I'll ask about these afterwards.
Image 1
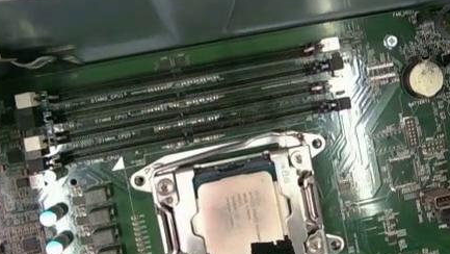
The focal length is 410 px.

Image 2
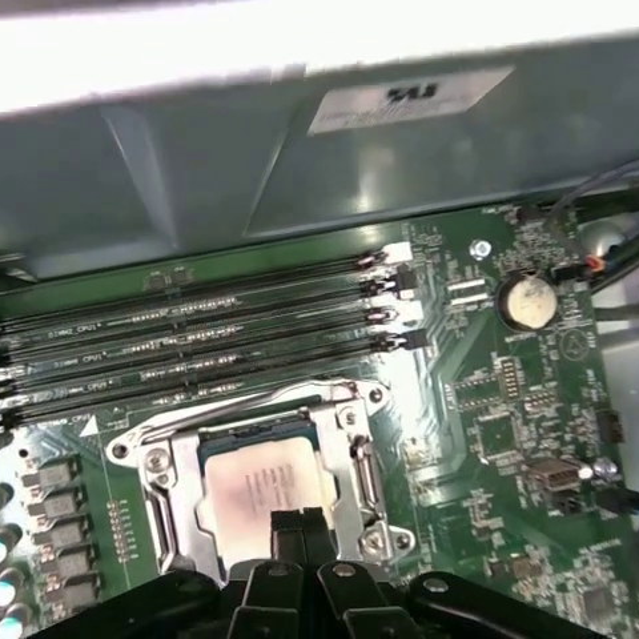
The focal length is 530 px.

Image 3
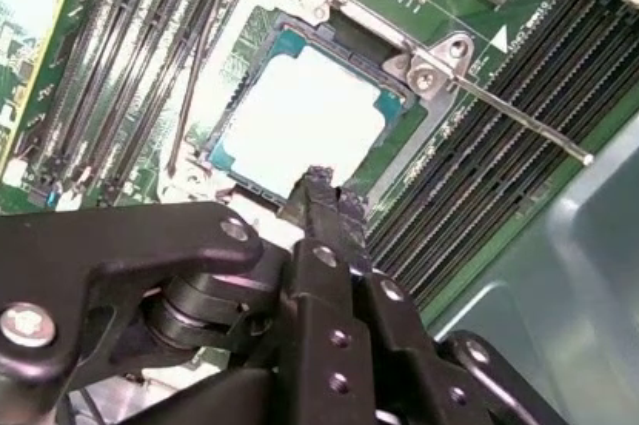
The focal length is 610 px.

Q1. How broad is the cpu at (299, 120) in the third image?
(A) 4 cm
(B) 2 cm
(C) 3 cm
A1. (A) 4 cm

